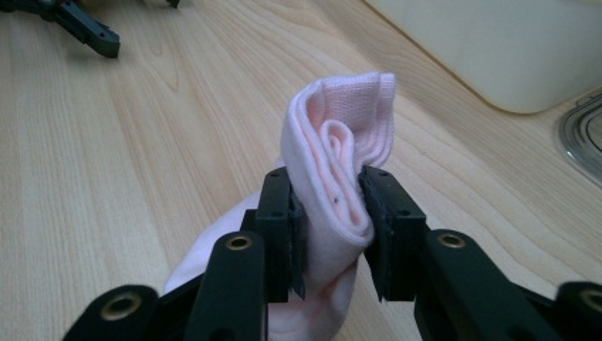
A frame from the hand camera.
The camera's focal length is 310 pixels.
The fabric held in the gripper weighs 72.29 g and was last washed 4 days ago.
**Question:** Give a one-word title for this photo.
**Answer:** Grip

**Question:** Of the spot at pixel column 347, row 259 and the spot at pixel column 183, row 233, which is a longer way from the camera?
**Answer:** Farther: the spot at pixel column 183, row 233

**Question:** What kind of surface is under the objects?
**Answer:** They are on a light surface with a wood-grain pattern.

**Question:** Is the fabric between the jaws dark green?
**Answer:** No, the fabric between the jaws is pale pink.

**Question:** Is the spot at pixel column 110, row 132 or is the spot at pixel column 554, row 77 the farther one from the camera?
**Answer:** The spot at pixel column 110, row 132 is more distant.

**Question:** Give me the depth of the folded pink cloth seen at column 341, row 141. No need to be exact.
**Answer:** 0.10 m.

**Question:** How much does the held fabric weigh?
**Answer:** 72.29 g

